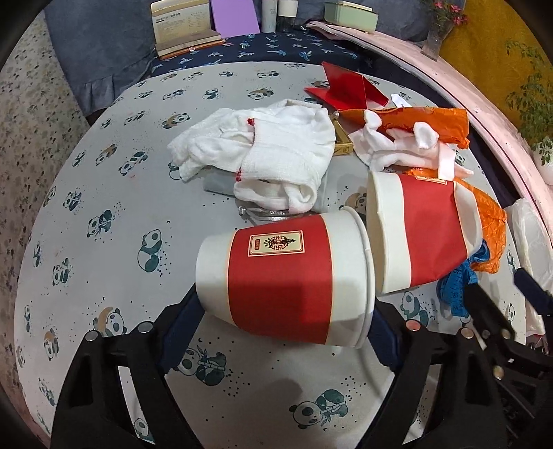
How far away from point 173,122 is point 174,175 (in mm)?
97

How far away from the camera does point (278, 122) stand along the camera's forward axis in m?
0.155

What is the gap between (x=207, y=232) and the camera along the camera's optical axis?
0.146 metres

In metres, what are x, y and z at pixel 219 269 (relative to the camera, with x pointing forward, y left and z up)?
(0.099, 0.028, -0.022)

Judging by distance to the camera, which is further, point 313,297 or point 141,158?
point 141,158

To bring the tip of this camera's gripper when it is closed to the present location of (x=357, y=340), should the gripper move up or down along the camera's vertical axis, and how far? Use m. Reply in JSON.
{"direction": "down", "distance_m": 0.023}

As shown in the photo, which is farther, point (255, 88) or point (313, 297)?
point (255, 88)

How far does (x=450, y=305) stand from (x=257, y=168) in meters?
0.177

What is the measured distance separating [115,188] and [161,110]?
0.140 m

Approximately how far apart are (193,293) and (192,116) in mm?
210

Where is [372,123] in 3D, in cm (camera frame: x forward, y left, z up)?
(15.8, -8.3, 8.8)

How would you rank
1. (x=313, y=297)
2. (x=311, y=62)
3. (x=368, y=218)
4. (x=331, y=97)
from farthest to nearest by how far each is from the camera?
(x=311, y=62) → (x=331, y=97) → (x=368, y=218) → (x=313, y=297)

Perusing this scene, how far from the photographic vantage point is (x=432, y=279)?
0.110 meters

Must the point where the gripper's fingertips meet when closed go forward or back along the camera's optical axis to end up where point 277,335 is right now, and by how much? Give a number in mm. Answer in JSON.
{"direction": "back", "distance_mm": 30}

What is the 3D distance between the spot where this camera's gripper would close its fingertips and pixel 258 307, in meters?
0.038

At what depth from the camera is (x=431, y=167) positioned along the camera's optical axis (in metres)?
0.146

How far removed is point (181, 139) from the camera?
0.160 meters

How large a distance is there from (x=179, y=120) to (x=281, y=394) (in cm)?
28.3

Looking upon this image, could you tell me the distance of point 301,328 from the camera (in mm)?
93

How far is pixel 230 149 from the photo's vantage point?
143 millimetres

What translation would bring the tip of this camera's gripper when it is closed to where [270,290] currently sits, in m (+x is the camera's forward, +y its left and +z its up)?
(-0.038, 0.003, 0.005)

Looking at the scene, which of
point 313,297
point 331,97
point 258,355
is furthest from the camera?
point 331,97

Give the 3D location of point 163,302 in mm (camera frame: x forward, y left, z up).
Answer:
(121, 76, -52)

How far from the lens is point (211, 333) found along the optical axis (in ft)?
0.376

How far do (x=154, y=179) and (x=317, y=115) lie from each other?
0.496 ft

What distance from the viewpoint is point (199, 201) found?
0.517 feet

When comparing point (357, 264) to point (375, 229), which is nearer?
point (357, 264)
